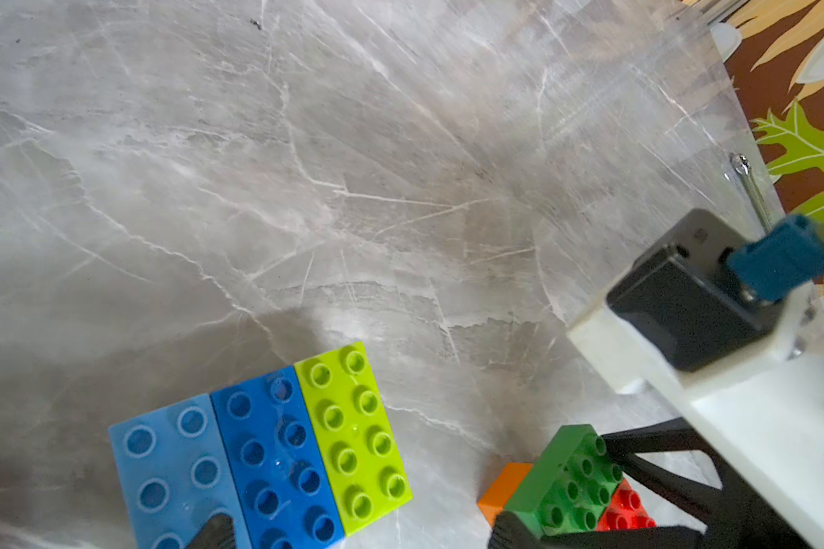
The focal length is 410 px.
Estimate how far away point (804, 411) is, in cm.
10.9
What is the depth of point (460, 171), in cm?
28.5
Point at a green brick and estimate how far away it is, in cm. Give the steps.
Position in the image: (338, 384)
Edge pixels: (320, 449), (390, 426)
Span in pixels = √((390 - 320)² + (449 - 426)²) = 74 px
Real span ≈ 3.0 cm
Distance = focal length × real span / span in pixels = 410 × 3.0 / 74 = 16.6 cm
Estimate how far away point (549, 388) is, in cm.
26.8
